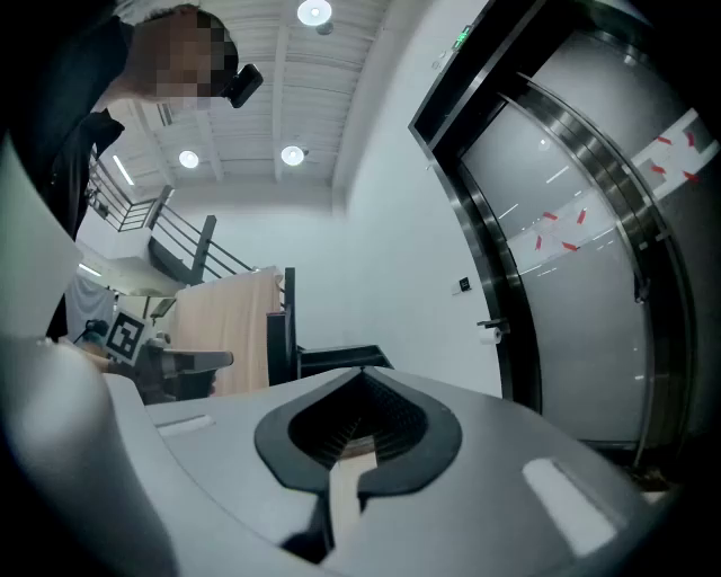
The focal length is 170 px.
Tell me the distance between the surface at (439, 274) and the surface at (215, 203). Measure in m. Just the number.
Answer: 5.8
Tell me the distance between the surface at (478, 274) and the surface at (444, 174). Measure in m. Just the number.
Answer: 0.9
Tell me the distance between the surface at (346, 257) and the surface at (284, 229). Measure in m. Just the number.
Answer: 1.8
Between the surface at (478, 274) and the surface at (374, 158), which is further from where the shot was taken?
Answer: surface at (374, 158)
